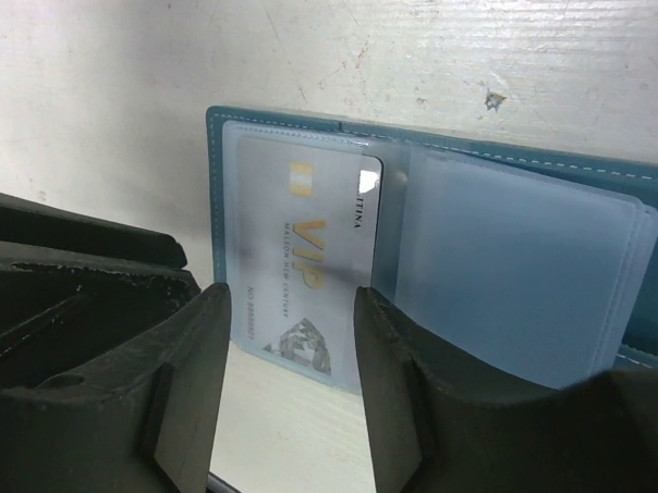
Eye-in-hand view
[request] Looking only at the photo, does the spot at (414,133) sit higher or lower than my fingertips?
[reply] higher
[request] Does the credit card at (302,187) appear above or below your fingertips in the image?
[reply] above
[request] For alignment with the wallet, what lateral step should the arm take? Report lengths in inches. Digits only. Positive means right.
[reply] 2.5
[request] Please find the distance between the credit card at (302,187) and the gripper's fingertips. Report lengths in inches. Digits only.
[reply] 1.4
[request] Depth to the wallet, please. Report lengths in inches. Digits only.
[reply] 4.5
